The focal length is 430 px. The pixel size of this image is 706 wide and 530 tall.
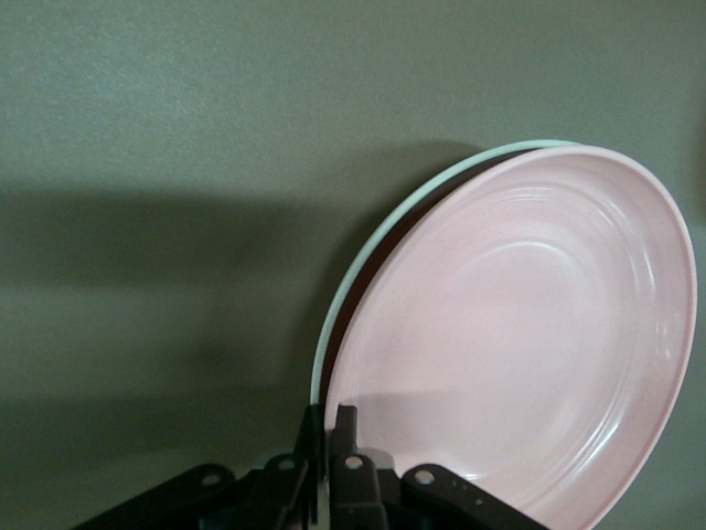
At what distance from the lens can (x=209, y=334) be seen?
155 millimetres

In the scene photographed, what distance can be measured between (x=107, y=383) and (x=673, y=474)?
0.382m

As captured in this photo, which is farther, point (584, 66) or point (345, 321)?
point (584, 66)

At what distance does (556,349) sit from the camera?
19.8cm

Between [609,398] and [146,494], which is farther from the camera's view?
[609,398]

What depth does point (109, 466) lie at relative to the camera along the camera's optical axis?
0.493 feet

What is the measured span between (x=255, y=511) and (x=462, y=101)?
6.47 inches

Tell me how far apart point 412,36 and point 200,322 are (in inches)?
5.25

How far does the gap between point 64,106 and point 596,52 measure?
0.223 metres

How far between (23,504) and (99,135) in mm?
124

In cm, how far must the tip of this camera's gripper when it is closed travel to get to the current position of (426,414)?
4.1

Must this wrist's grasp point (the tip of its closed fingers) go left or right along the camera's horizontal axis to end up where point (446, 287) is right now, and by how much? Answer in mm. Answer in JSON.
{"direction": "right", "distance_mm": 45}

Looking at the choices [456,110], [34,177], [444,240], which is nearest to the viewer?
[34,177]

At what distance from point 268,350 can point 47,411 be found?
0.242ft

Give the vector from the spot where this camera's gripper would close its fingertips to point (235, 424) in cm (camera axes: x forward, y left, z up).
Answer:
(0.3, 3.7, 0.2)

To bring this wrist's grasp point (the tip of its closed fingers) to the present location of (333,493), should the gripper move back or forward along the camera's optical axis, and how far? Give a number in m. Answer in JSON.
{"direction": "back", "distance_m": 0.058}

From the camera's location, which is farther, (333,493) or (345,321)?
(345,321)

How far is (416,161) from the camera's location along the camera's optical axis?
17.5 centimetres

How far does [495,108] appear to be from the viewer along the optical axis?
7.32 inches

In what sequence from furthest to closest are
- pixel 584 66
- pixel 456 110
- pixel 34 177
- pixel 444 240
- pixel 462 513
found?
pixel 584 66, pixel 456 110, pixel 444 240, pixel 34 177, pixel 462 513

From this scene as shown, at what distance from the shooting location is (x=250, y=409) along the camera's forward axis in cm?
16.8

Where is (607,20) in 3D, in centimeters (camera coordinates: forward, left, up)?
(20.2, -11.9, 11.9)

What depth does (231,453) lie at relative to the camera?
0.553ft

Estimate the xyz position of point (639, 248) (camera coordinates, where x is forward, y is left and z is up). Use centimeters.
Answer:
(18.7, -12.5, 0.9)

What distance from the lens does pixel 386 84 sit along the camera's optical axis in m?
0.163

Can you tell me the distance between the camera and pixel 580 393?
20.8 centimetres

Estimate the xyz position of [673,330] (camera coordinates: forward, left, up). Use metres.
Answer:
(0.201, -0.151, -0.029)
